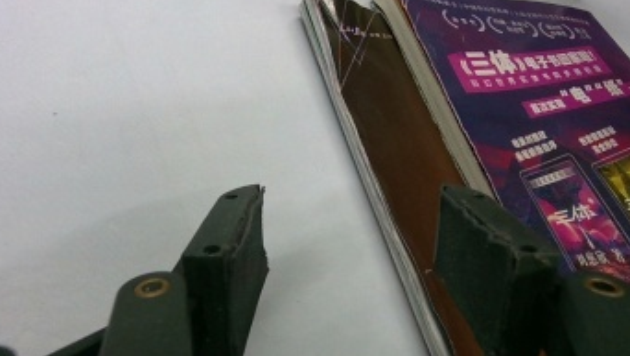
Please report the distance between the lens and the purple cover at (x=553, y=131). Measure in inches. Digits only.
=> 7.9
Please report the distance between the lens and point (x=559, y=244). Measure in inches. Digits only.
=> 6.3
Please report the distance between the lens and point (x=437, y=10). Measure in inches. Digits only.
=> 8.7
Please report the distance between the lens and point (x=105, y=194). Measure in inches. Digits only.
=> 5.1
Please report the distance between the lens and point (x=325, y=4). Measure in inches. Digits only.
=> 7.7
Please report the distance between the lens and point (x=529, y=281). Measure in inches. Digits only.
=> 2.8
